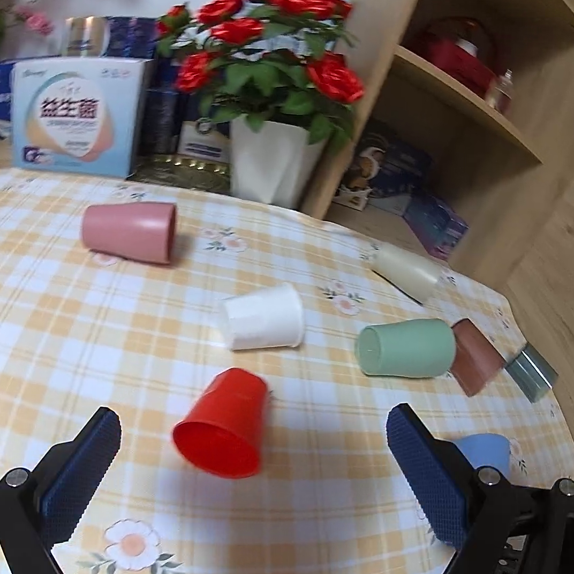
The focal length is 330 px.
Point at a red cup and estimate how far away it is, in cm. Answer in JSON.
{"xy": [221, 424], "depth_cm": 19.6}
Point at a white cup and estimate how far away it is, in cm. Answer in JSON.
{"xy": [265, 317], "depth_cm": 29.4}
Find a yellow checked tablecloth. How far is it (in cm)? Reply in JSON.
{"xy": [13, 306], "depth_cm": 27.3}
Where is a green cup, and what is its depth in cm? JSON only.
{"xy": [406, 346], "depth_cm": 31.8}
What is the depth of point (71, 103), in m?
0.441
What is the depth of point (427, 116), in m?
0.685
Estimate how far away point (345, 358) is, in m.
0.355
